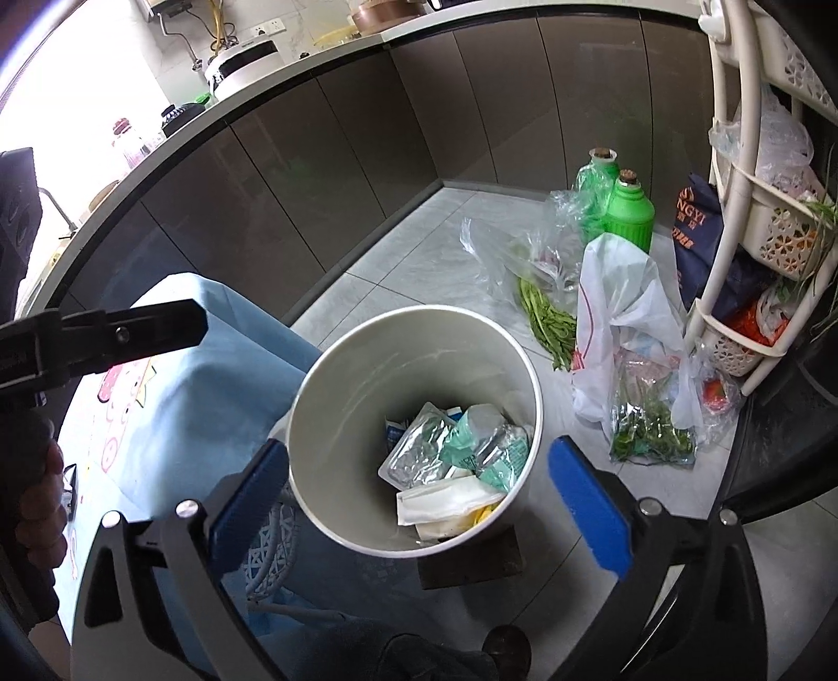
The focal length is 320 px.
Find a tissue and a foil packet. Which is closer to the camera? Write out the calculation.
Tissue: pixel (445, 503), depth ≈ 29.0 cm
Foil packet: pixel (419, 450), depth ≈ 33.0 cm
Comparison: 29.0 < 33.0
Closer: tissue
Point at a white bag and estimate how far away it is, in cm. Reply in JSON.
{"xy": [623, 314], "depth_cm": 56.4}
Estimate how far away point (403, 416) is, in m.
0.37
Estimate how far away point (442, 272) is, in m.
1.03
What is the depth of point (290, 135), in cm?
81.0
